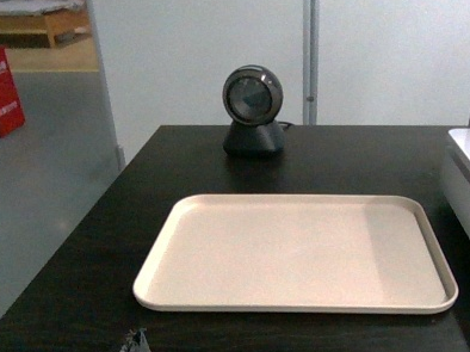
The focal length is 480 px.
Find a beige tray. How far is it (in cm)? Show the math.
Location: (323, 254)
Endpoints: (151, 251), (443, 255)
Size in the image = √((443 − 151)² + (255 − 251)²) = 292 px
Physical size ≈ 30.4 cm
Depth = focal length × physical size ÷ size in the image = 480 × 30.4 ÷ 292 = 50.0 cm
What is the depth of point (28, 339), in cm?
40.8
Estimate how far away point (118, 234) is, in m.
0.559
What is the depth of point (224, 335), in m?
0.411
